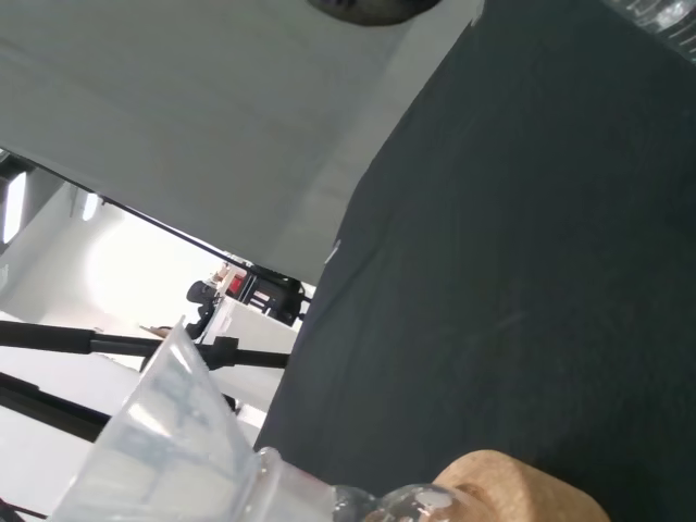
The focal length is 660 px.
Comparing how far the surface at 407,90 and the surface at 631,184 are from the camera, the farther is the surface at 407,90.
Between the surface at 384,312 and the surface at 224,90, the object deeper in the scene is the surface at 224,90.
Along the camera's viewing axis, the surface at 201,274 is 555 centimeters out.
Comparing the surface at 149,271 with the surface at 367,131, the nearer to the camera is the surface at 367,131.
